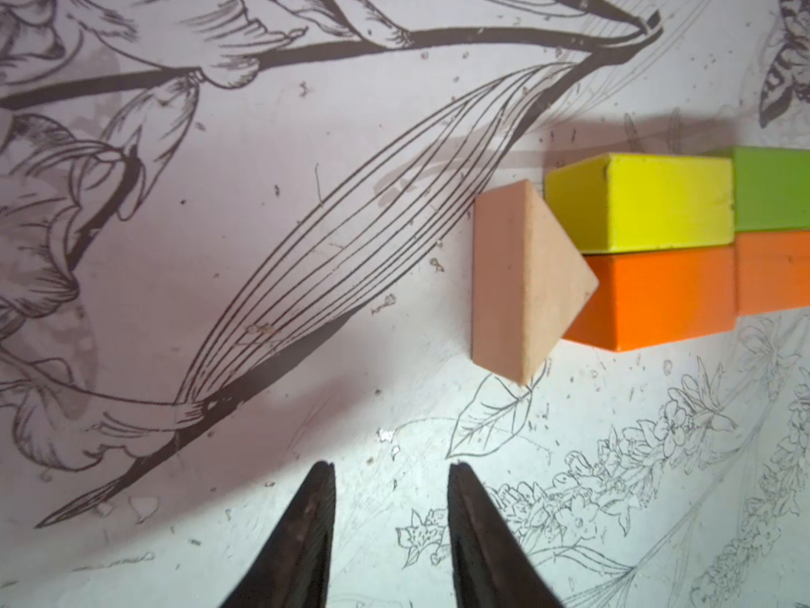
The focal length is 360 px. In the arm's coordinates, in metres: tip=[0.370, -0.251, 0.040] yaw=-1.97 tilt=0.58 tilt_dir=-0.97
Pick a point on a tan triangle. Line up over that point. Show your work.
Tan triangle: pixel (536, 284)
Where the gripper would land: (367, 437)
Gap right in the image: about 0.043 m
Gap up in the image: about 0.049 m
Image right, in the arm's axes = (cos(yaw), sin(yaw)) = (cos(-1.97), sin(-1.97)) = (-0.389, -0.921)
Image up, in the arm's axes = (-sin(yaw), cos(yaw)) = (0.921, -0.389)
Move = gap right * image right + gap up * image up = 0.043 * (-0.389, -0.921) + 0.049 * (0.921, -0.389) = (0.028, -0.059) m
Goal = tip + move = (0.370, -0.251) + (0.028, -0.059) = (0.398, -0.310) m
Distance to move = sqrt(0.028^2 + (-0.059)^2) = 0.065 m
Already lined up (within 0.02 m)? 0.065 >= 0.02, so no
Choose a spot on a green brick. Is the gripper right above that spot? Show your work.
Green brick: pixel (782, 180)
Where the gripper would land: (367, 437)
Gap right in the image: about 0.158 m
Gap up in the image: about 0.085 m
Image right, in the arm's axes = (cos(yaw), sin(yaw)) = (cos(-1.97), sin(-1.97)) = (-0.389, -0.921)
Image up, in the arm's axes = (-sin(yaw), cos(yaw)) = (0.921, -0.389)
Move = gap right * image right + gap up * image up = 0.158 * (-0.389, -0.921) + 0.085 * (0.921, -0.389) = (0.017, -0.179) m
Goal = tip + move = (0.370, -0.251) + (0.017, -0.179) = (0.387, -0.430) m
Distance to move = sqrt(0.017^2 + (-0.179)^2) = 0.180 m
Lined up (within 0.02 m)? 0.180 >= 0.02, so no
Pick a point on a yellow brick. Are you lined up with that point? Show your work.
Yellow brick: pixel (626, 202)
Where the gripper would land: (367, 437)
Gap right in the image: about 0.078 m
Gap up in the image: about 0.073 m
Image right, in the arm's axes = (cos(yaw), sin(yaw)) = (cos(-1.97), sin(-1.97)) = (-0.389, -0.921)
Image up, in the arm's axes = (-sin(yaw), cos(yaw)) = (0.921, -0.389)
Move = gap right * image right + gap up * image up = 0.078 * (-0.389, -0.921) + 0.073 * (0.921, -0.389) = (0.037, -0.100) m
Goal = tip + move = (0.370, -0.251) + (0.037, -0.100) = (0.407, -0.351) m
Distance to move = sqrt(0.037^2 + (-0.100)^2) = 0.107 m
Lined up (within 0.02 m)? 0.107 >= 0.02, so no
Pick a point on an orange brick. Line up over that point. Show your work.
Orange brick: pixel (782, 259)
Where the gripper would land: (367, 437)
Gap right in the image: about 0.160 m
Gap up in the image: about 0.056 m
Image right, in the arm's axes = (cos(yaw), sin(yaw)) = (cos(-1.97), sin(-1.97)) = (-0.389, -0.921)
Image up, in the arm's axes = (-sin(yaw), cos(yaw)) = (0.921, -0.389)
Move = gap right * image right + gap up * image up = 0.160 * (-0.389, -0.921) + 0.056 * (0.921, -0.389) = (-0.011, -0.169) m
Goal = tip + move = (0.370, -0.251) + (-0.011, -0.169) = (0.359, -0.420) m
Distance to move = sqrt((-0.011)^2 + (-0.169)^2) = 0.169 m
Already lined up (within 0.02 m)? 0.169 >= 0.02, so no
